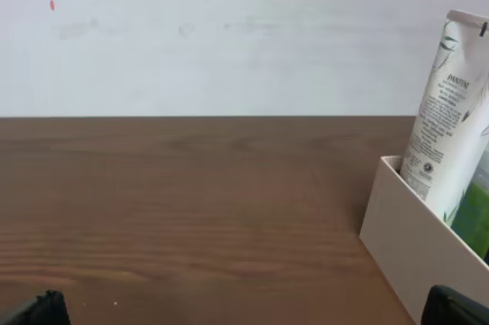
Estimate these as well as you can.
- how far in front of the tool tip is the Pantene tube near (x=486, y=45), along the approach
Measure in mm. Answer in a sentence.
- The fingertips would come level with the Pantene tube near (x=486, y=45) after a forward move of 180 millimeters.
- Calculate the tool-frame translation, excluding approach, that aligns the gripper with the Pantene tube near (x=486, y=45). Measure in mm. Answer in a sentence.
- To line the gripper up with the Pantene tube near (x=486, y=45) in its own frame, it should move 160 millimeters right and 42 millimeters up.
